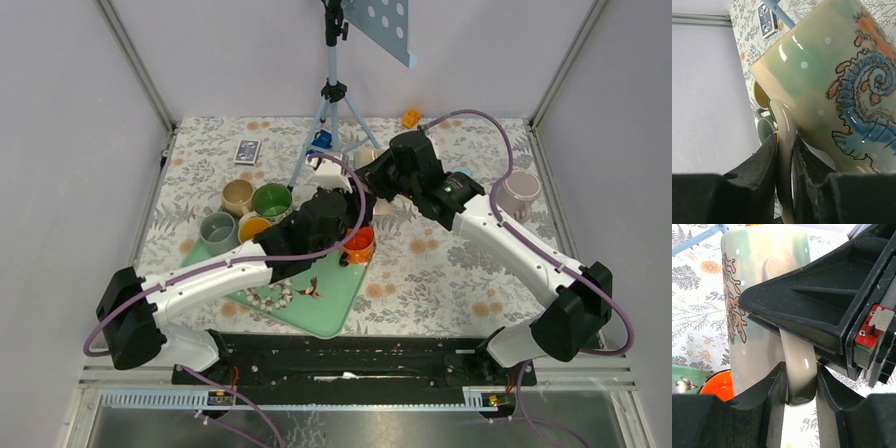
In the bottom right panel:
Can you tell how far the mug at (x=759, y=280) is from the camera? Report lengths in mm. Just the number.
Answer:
139
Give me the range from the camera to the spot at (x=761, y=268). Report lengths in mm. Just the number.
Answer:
137
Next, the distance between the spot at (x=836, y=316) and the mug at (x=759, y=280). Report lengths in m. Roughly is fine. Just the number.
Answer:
0.06
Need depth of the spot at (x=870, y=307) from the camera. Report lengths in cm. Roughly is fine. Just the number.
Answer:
8
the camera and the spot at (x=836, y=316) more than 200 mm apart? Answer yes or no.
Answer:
no
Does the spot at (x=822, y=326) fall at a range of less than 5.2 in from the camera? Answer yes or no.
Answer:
yes
